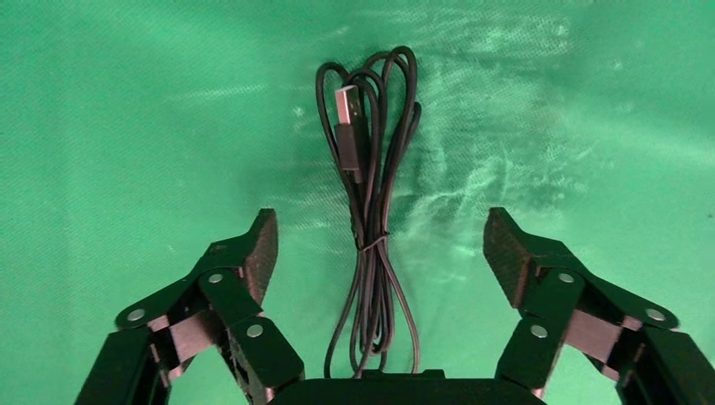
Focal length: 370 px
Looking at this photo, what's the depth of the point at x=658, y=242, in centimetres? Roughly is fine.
18
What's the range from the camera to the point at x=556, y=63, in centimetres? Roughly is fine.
15
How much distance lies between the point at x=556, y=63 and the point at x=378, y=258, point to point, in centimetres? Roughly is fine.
11
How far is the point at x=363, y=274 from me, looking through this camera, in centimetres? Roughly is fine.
17
